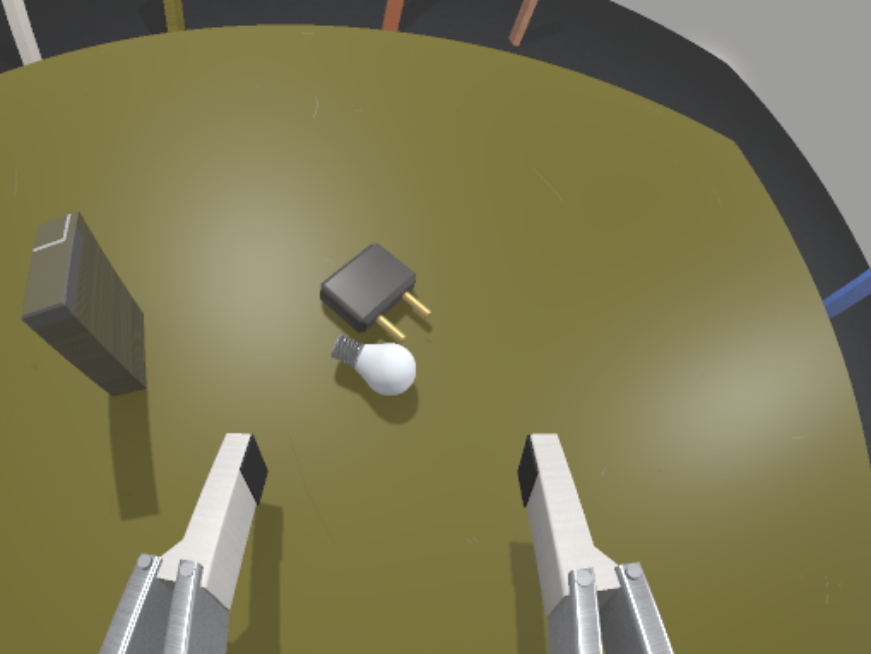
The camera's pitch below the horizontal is 59 degrees.
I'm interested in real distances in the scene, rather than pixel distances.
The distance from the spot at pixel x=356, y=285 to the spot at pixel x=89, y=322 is 0.12 m.
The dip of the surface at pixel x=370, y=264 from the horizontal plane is 0 degrees.
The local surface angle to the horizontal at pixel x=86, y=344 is 90 degrees.
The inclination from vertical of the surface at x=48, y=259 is 90 degrees.
